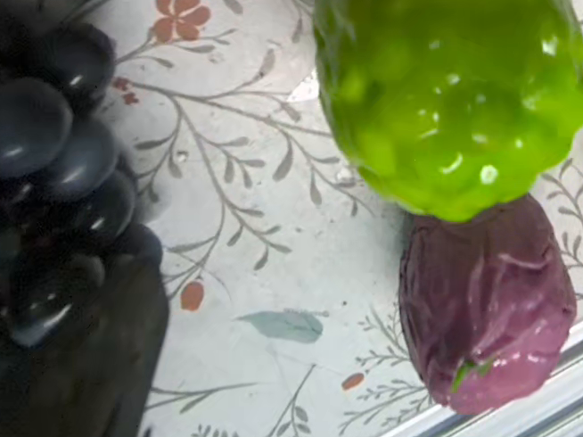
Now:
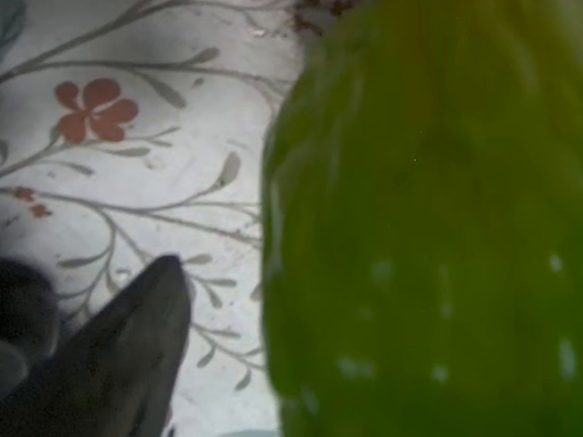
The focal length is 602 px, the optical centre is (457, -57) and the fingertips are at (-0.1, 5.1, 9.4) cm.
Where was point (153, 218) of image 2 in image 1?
[210, 104]
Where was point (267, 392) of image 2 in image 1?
[279, 272]
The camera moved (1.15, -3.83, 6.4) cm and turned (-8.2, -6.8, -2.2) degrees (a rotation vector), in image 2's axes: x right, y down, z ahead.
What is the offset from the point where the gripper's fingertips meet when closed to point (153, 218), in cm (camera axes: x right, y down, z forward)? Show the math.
In image 1: (210, 104)
Lens distortion: small
With the camera's turn undone = (210, 104) rotated by (8.2, 6.8, 2.2) degrees = (291, 2)
Disparity in y = 2 - 218 = -216 px
Pixels from centre = 2 - (-57) = 59 px
Depth = (focal length * move down - pixels from centre * move ahead) / disparity = (602 * (-3.83) - 59 * 6.4) / (-216) = (-2305.66 - 377.6) / (-216) = -2683.26 / (-216) = 12.4 cm
Right of the camera ≈ -6.2 cm
Down from the camera ≈ 5.3 cm
Offset = (right, down, depth) - fingertips = (-6.2, 5.3, 12.4) - (-0.1, 5.1, 9.4) = (-6.1, 0.2, 3.0) cm
If I closed now, would that point be between the fingertips? no
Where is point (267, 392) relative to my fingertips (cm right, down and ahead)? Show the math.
In image 1: (279, 272)
Lens distortion: small
With the camera's turn undone = (279, 272) rotated by (8.2, 6.8, 2.2) degrees = (353, 155)
Disparity in y = 155 - 392 = -237 px
Pixels from centre = 155 - (-57) = 212 px
Depth = (focal length * move down - pixels from centre * move ahead) / disparity = (602 * (-3.83) - 212 * 6.4) / (-237) = (-2305.66 - 1356.8) / (-237) = -3662.46 / (-237) = 15.5 cm
Right of the camera ≈ -4.9 cm
Down from the camera ≈ 10.8 cm
Offset = (right, down, depth) - fingertips = (-4.9, 10.8, 15.5) - (-0.1, 5.1, 9.4) = (-4.8, 5.7, 6.1) cm
If I closed now, would that point be between the fingertips? no
